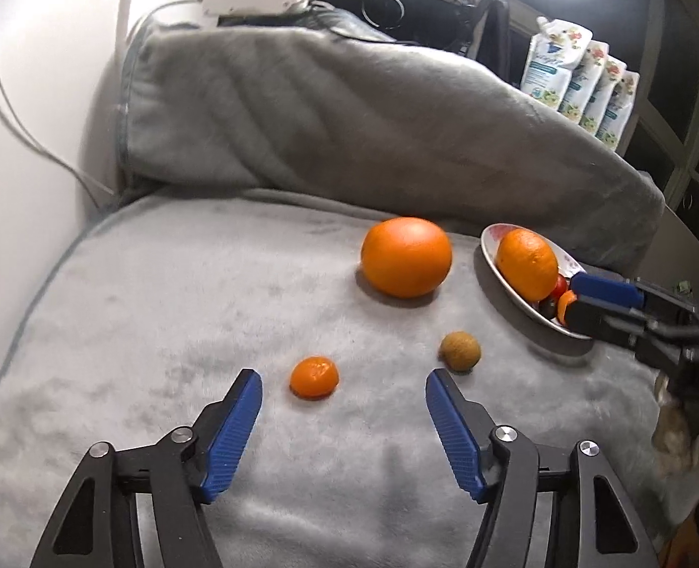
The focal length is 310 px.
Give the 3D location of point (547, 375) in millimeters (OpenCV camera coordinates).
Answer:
(169, 76, 213)

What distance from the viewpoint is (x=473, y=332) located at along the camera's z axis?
9.28 inches

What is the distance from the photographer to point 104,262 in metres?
0.205

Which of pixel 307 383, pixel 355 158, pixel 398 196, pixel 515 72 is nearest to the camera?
pixel 307 383

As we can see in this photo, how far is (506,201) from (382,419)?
293 millimetres

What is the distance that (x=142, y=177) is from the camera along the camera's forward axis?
10.23 inches

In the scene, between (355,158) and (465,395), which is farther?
(355,158)

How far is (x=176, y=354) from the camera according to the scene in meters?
0.167

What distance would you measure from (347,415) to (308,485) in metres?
0.049

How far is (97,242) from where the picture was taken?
219 millimetres

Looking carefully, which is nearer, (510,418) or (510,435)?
(510,435)

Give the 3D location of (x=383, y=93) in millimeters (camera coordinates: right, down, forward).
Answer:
(32, -178, 244)

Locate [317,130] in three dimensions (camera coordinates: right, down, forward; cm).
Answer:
(-3.1, -15.0, 27.1)

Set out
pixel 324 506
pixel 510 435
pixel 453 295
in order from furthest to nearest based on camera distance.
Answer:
1. pixel 453 295
2. pixel 324 506
3. pixel 510 435

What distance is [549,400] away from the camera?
0.632 feet

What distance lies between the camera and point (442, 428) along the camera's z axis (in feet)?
0.309

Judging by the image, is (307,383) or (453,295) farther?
(453,295)

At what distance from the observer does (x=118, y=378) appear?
0.142 m

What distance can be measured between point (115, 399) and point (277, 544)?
0.122 metres

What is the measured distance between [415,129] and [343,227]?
4.91 inches

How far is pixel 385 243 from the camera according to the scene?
219 mm

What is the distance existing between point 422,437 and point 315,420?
0.064 meters

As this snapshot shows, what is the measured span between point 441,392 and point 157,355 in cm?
16.7
